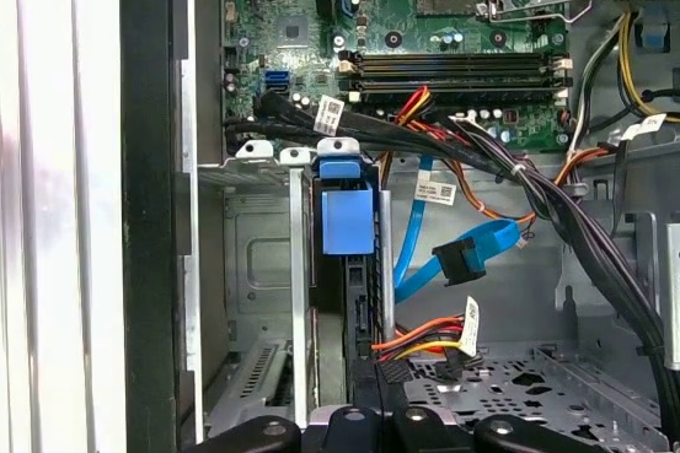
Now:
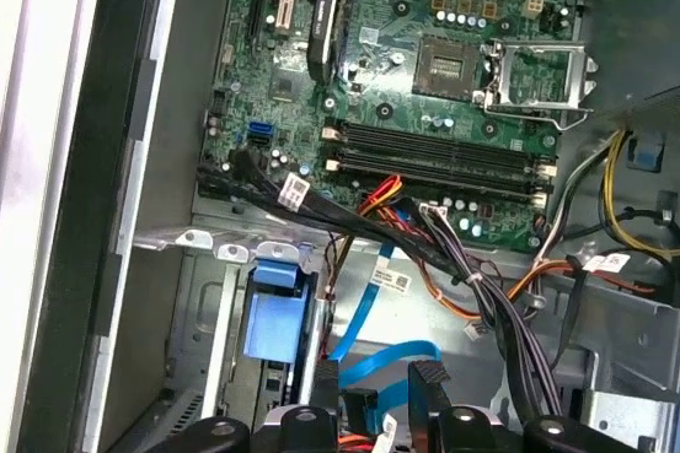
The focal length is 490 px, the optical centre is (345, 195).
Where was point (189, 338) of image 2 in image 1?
[245, 298]
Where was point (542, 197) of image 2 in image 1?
[563, 89]
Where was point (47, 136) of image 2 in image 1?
[66, 129]
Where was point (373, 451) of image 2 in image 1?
[463, 332]
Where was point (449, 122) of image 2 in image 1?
[458, 37]
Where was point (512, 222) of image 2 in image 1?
[537, 124]
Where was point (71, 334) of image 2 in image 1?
[157, 255]
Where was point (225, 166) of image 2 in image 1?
[250, 118]
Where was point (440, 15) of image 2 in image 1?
out of view
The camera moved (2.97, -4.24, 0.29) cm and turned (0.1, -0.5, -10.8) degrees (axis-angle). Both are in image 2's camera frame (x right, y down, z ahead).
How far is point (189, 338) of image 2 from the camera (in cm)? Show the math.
In image 1: (245, 298)
Lens distortion: small
With the camera's turn undone = (245, 298) rotated by (-0.1, 0.5, 10.8) degrees = (232, 279)
Shift in y = 279 - 338 = -59 px
Pixels from centre = 279 - 195 = 84 px
Depth = (focal length * move down - pixels from centre * move ahead) / shift = (490 * (-4.24) - 84 * 0.29) / (-59) = (-2077.6 - 24.36) / (-59) = -2101.96 / (-59) = 35.6 cm
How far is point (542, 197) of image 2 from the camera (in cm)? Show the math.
In image 1: (563, 89)
Lens distortion: small
With the camera's turn undone = (563, 89) rotated by (-0.1, 0.5, 10.8) degrees = (584, 133)
Shift in y = 133 - 197 = -64 px
Pixels from centre = 133 - 195 = -62 px
Depth = (focal length * move down - pixels from centre * move ahead) / shift = (490 * (-4.24) - (-62) * 0.29) / (-64) = (-2077.6 - (-17.98)) / (-64) = -2059.62 / (-64) = 32.2 cm
